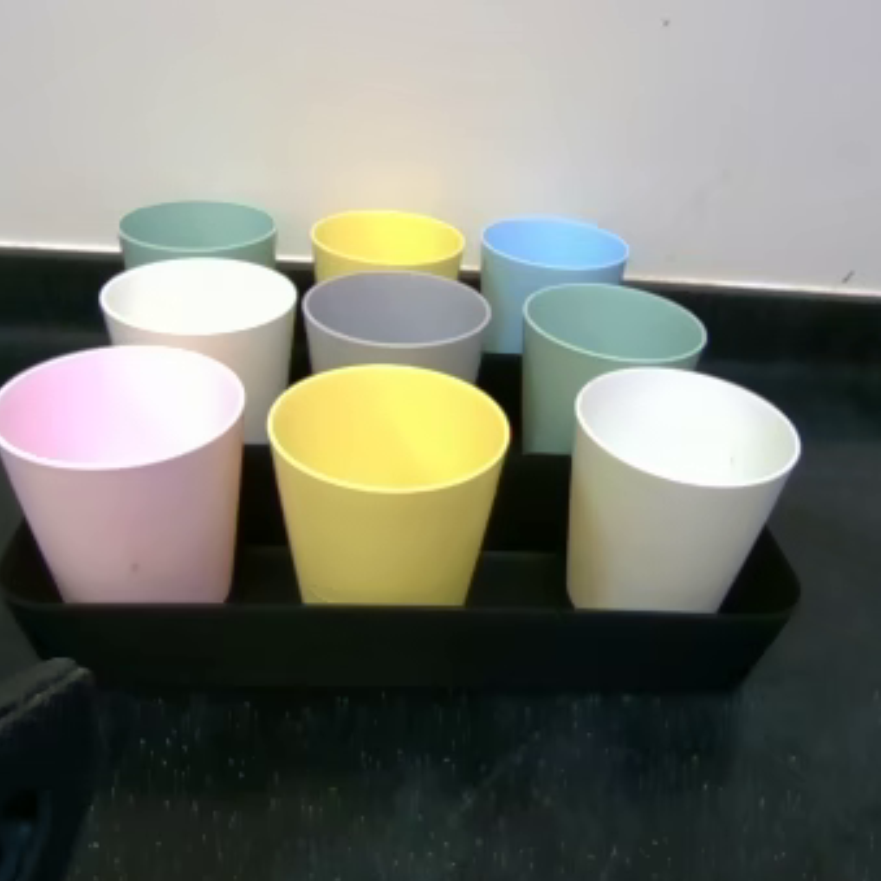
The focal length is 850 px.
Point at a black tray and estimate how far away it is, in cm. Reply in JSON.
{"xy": [510, 640], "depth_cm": 26.7}
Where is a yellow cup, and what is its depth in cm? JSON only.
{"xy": [388, 432], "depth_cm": 29.6}
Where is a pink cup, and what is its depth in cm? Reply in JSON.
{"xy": [118, 417], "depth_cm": 27.9}
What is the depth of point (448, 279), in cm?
38.9
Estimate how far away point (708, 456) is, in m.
0.293
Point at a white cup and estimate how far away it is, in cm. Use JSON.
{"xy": [689, 445], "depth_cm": 29.6}
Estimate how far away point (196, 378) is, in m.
0.278
